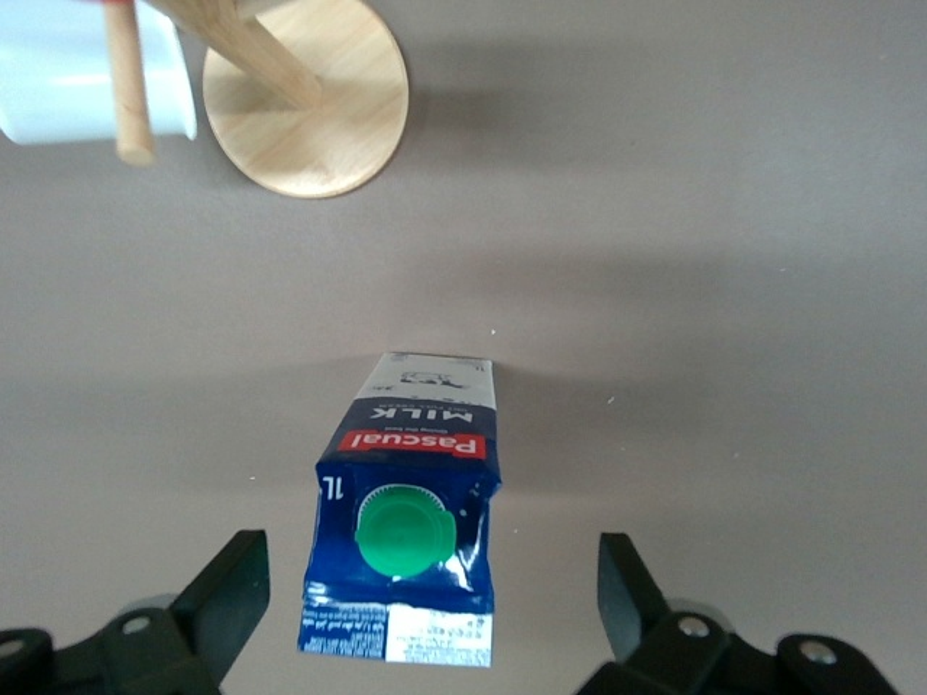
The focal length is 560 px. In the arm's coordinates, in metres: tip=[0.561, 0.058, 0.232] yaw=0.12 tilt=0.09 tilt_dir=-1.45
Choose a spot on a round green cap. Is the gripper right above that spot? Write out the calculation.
Round green cap: pixel (407, 532)
Going straight down, the gripper lands at: (438, 512)
Error right in the image ≈ -0.011 m
Error up in the image ≈ -0.006 m
Image right, in the arm's axes = (cos(yaw), sin(yaw)) = (cos(0.12), sin(0.12)) = (0.993, 0.120)
Image up, in the arm's axes = (-sin(yaw), cos(yaw)) = (-0.120, 0.993)
Move = error right · image right + error up · image up = -0.011 · (0.993, 0.120) + (-0.006) · (-0.120, 0.993) = (-0.010, -0.007) m
Target = tip + move = (0.561, 0.058) + (-0.010, -0.007) = (0.551, 0.051) m
Distance to move = √((-0.010)² + (-0.007)²) = 0.012 m
Lined up (within 0.02 m)? 0.012 < 0.02, so yes
